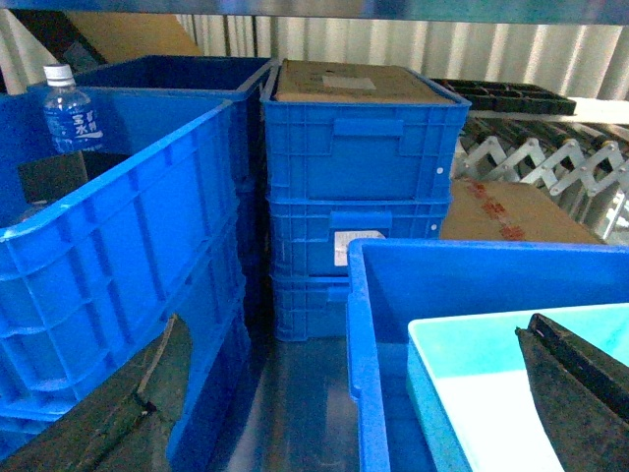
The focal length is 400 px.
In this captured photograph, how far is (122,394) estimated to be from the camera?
0.239 ft

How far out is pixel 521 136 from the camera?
3.707 ft

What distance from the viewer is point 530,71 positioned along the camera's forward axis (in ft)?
5.174

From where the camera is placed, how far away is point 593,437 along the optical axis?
3.09 inches

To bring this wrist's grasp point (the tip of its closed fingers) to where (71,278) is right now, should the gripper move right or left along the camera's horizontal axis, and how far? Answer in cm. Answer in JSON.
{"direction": "left", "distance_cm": 18.4}

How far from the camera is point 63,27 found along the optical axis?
36.25 inches

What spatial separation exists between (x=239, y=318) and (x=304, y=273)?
0.454 feet

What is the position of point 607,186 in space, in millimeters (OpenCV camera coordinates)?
(849, -175, 1176)

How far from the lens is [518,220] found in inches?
36.64

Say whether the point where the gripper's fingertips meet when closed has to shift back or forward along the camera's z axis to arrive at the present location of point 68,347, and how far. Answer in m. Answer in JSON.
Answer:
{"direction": "forward", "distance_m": 0.181}

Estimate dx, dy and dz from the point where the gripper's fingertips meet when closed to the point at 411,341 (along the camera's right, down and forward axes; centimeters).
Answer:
(9.2, 8.8, 35.3)

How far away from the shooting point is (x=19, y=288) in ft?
0.799

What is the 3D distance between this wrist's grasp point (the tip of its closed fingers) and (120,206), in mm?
285

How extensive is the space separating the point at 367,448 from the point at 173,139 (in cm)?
33.2

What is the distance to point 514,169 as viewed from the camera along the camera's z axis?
45.08 inches

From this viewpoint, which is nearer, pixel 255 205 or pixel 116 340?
pixel 116 340

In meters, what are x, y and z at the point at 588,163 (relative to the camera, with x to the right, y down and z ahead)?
(0.756, -0.232, 1.126)

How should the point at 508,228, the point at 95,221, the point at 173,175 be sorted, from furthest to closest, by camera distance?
1. the point at 508,228
2. the point at 173,175
3. the point at 95,221

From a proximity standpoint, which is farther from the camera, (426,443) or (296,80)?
(296,80)

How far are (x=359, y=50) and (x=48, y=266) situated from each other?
1.560 m

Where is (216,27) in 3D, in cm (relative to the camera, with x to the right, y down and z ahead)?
(-39.1, -80.9, 146.7)

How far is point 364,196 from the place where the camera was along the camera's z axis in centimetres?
65.7

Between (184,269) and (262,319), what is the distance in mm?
401

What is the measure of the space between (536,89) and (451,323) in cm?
119.5

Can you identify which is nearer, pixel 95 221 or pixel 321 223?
pixel 95 221

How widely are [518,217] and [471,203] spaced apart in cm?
11.6

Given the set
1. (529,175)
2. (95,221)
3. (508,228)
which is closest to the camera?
(95,221)
